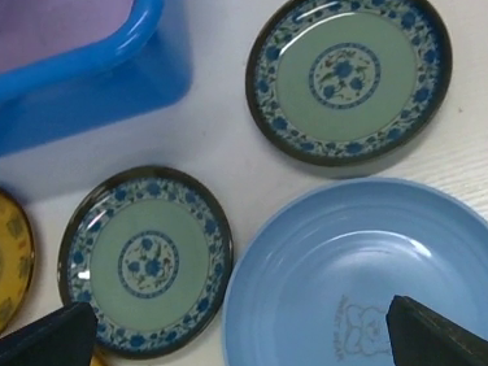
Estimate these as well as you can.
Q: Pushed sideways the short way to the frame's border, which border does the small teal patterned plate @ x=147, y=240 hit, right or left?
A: Left.
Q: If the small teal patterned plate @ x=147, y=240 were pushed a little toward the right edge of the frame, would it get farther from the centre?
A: No.
